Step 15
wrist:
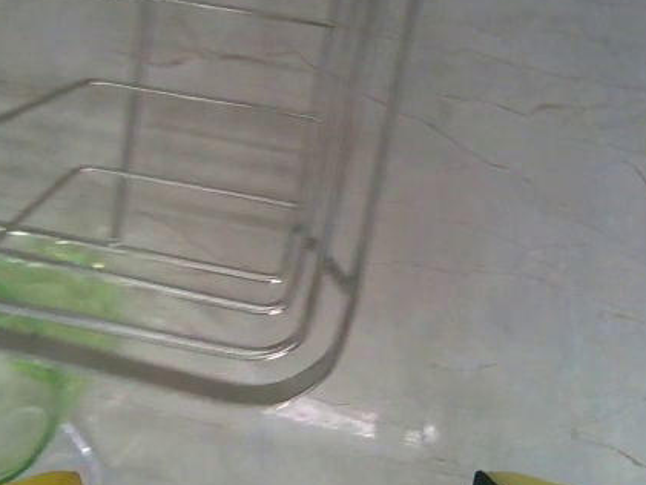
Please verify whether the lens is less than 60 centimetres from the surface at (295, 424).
Yes
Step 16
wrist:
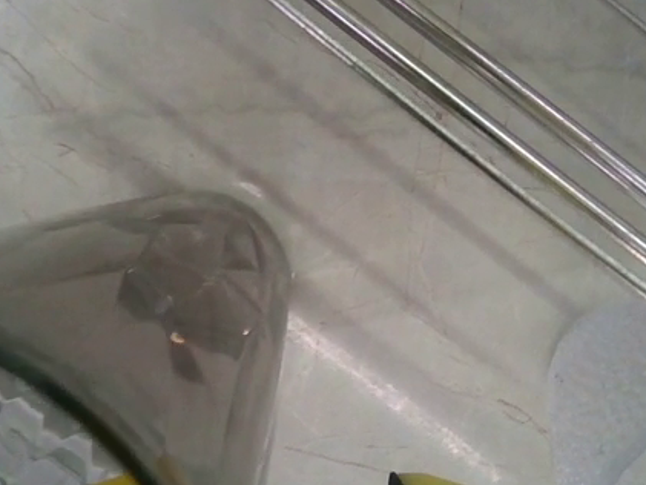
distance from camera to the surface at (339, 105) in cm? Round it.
18
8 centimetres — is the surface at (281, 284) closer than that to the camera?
No
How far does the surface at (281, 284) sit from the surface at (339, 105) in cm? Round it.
6
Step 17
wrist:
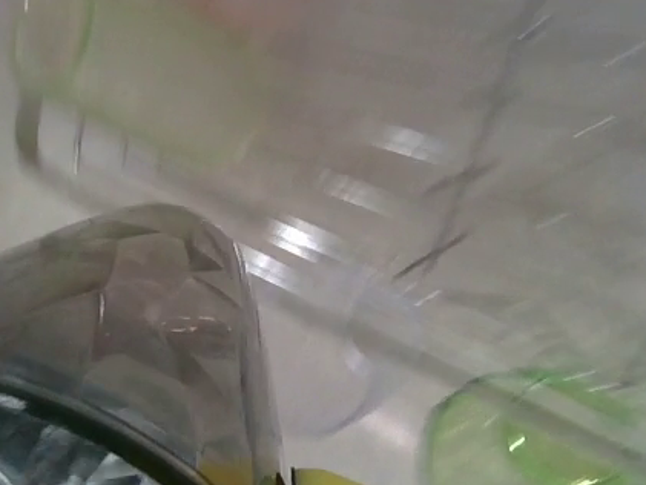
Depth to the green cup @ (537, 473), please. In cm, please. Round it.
28
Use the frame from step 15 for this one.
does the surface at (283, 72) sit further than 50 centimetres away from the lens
No
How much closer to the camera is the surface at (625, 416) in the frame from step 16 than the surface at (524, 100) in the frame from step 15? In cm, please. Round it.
3
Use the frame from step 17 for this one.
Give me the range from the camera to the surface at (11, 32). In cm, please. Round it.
52
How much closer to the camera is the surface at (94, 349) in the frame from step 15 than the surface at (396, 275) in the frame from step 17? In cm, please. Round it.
7
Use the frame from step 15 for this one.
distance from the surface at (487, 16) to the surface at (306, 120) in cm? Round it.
7
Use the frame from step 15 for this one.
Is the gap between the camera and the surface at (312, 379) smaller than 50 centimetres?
Yes
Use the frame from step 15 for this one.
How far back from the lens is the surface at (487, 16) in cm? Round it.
23
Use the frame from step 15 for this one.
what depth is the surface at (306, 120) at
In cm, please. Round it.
23
